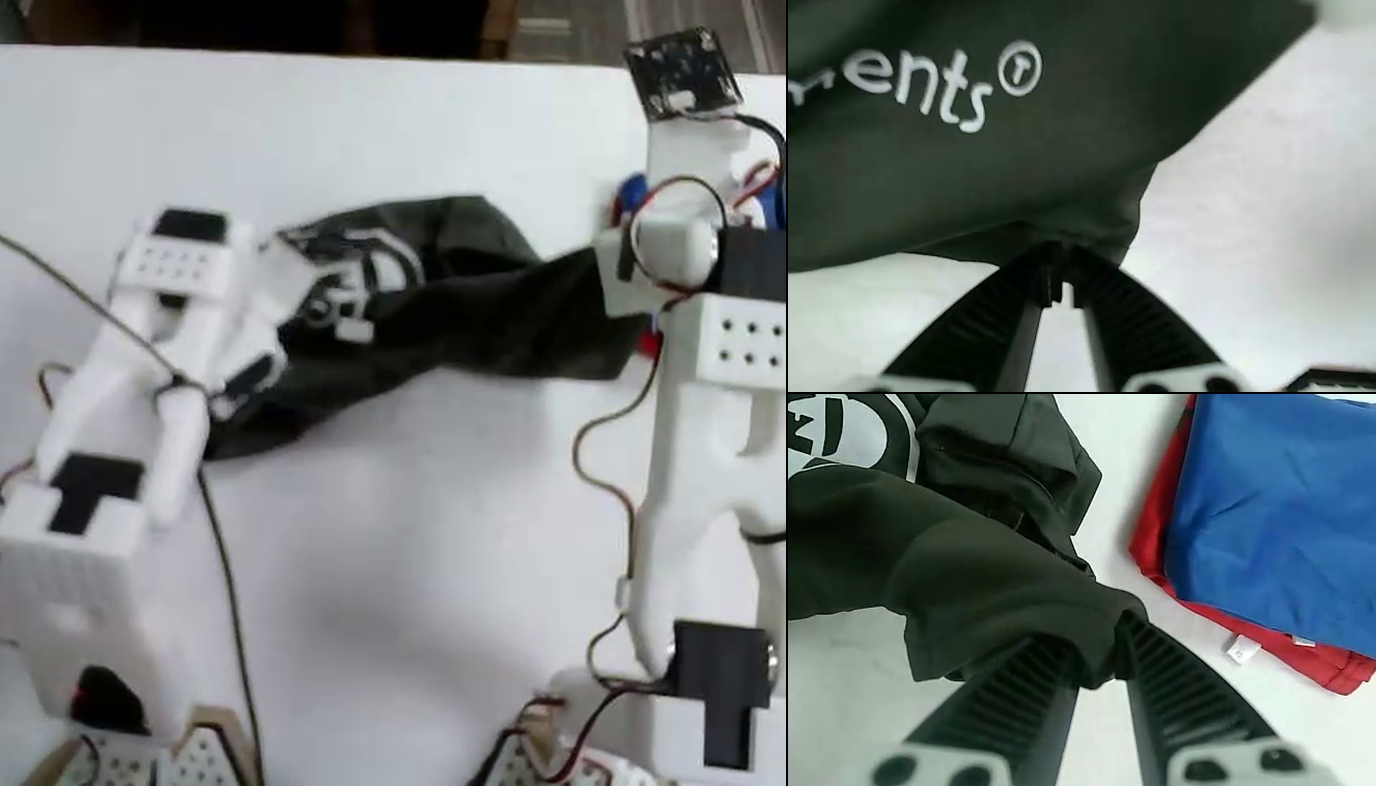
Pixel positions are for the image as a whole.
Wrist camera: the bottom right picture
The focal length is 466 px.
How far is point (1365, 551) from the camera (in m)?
0.260
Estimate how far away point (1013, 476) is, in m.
0.220
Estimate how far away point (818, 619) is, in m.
0.254
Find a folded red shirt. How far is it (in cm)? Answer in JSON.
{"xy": [1257, 635], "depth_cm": 27.4}
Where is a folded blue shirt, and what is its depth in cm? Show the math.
Position in the image: (1307, 509)
Edges: (1282, 630), (1346, 402)
Apparent span = √((1346 - 1282)² + (630 - 402)²) = 237 px
True span ≈ 13.7 cm
Depth = focal length · true span / apparent span = 466 · 13.7 / 237 = 26.9 cm
